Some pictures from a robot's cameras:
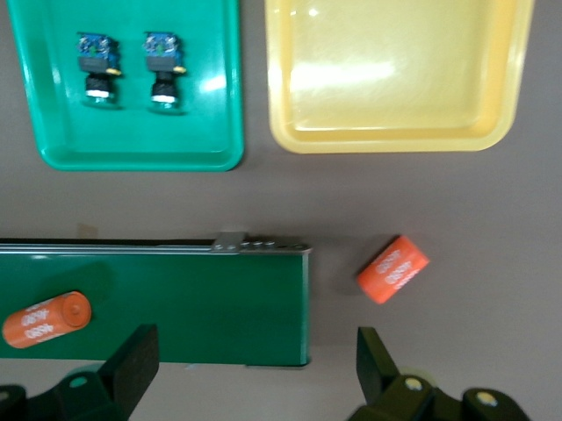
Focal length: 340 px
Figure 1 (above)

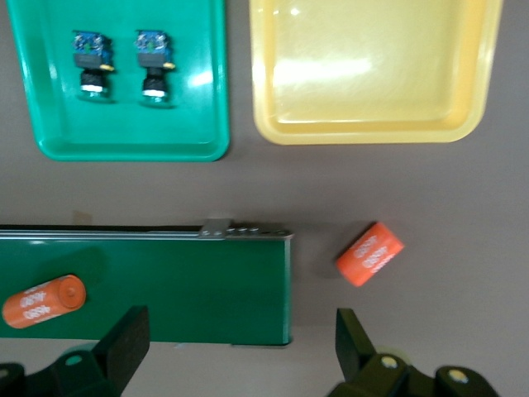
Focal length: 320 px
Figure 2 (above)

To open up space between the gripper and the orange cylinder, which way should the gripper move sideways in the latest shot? right
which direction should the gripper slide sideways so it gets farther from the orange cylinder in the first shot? right
